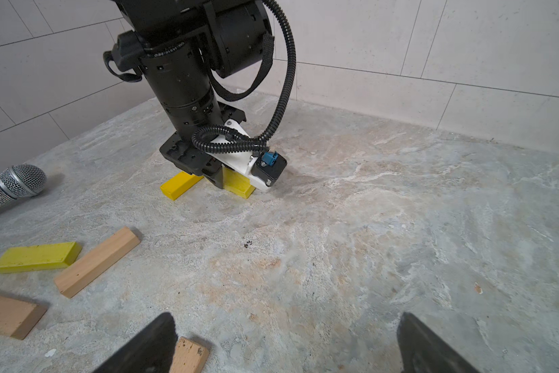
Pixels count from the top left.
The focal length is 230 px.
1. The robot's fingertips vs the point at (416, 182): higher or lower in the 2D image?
lower
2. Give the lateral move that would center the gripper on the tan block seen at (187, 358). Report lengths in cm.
8.7 centimetres to the left
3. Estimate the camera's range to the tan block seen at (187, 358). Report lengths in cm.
20.5 centimetres
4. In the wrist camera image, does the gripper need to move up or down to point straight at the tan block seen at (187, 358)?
down
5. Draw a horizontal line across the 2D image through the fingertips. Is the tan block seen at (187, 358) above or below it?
below
